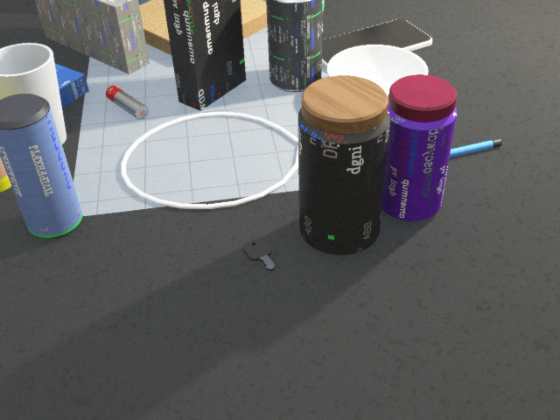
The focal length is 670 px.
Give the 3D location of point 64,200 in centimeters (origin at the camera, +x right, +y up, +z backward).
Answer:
(-20.0, 0.9, -62.0)

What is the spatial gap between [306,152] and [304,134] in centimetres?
1.7

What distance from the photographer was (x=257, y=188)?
68.9 centimetres

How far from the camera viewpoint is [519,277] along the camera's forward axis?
586mm

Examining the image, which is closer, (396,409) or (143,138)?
(396,409)

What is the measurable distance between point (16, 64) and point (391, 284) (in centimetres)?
47.1

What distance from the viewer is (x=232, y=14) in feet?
2.556

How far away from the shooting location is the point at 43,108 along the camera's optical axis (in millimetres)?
568

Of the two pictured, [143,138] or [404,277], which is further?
[143,138]

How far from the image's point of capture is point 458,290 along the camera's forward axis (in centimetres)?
57.7

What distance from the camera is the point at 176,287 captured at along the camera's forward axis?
0.590 metres

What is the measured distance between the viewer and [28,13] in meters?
1.022

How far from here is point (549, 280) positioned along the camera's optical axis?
0.583 metres

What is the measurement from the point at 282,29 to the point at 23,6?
49.8 centimetres

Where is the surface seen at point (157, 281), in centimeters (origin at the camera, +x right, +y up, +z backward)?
(-10.9, -6.4, -59.6)

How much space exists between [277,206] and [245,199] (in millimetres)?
34

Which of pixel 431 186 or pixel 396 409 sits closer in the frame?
pixel 396 409
